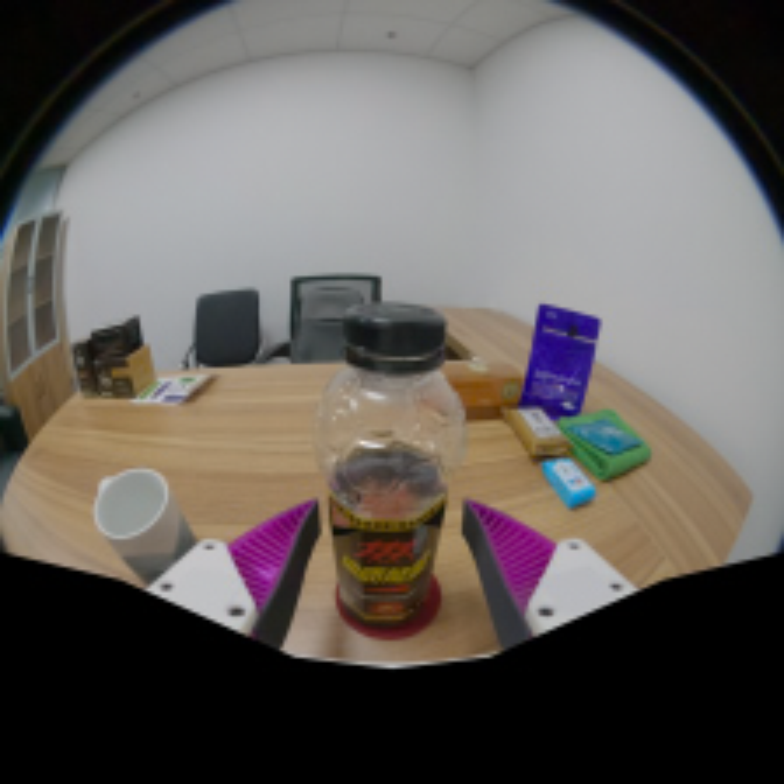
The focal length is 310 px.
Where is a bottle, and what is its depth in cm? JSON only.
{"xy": [390, 428], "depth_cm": 10.6}
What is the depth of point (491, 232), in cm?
146.8
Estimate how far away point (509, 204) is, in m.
1.251
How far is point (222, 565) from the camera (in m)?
0.077
